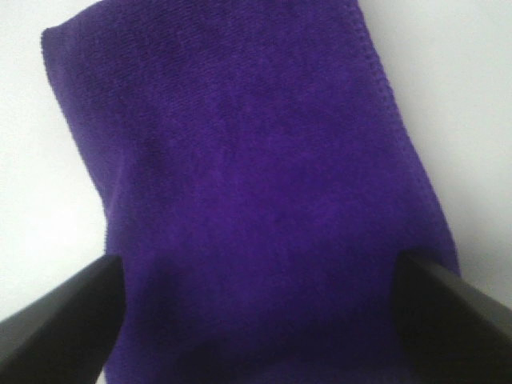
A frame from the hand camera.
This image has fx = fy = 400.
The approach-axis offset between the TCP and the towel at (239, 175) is 2.2 centimeters.
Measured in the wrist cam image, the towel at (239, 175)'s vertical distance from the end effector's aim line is 2.6 centimeters up.
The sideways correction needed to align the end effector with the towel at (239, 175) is 0.5 centimeters left.
